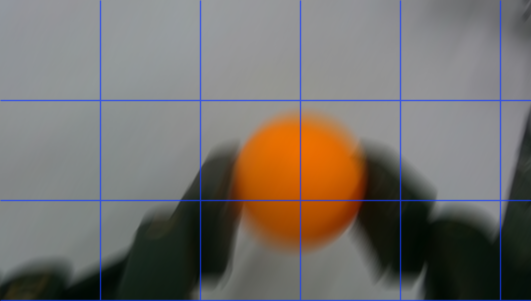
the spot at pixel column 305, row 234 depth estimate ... 7.0 centimeters
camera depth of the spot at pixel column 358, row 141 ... 19.2 centimeters
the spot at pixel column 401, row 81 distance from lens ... 23.0 centimeters
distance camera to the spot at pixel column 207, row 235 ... 7.1 centimeters
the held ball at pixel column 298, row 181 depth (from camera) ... 6.8 centimeters
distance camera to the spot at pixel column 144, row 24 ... 21.8 centimeters
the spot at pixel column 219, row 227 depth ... 7.1 centimeters
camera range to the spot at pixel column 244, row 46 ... 22.2 centimeters
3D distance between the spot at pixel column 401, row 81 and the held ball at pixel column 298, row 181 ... 19.9 centimeters
